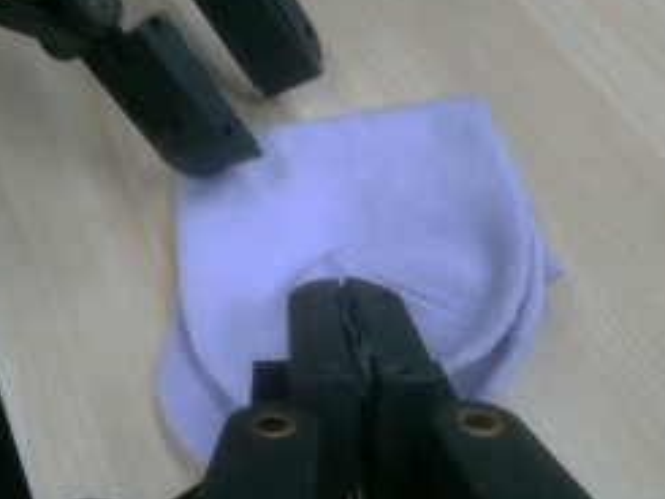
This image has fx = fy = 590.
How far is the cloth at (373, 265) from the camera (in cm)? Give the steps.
Physical span ~ 9.3 cm
Endpoints: (173, 309), (539, 229)
Span in the image = sqrt((539 - 173)**2 + (309 - 229)**2) = 375 px
Distance from the camera = focal length * physical span / span in the image = 590 * 9.3 / 375 = 14.6 cm
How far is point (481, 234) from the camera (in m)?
0.134
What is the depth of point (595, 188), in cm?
16.6
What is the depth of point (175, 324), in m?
0.150
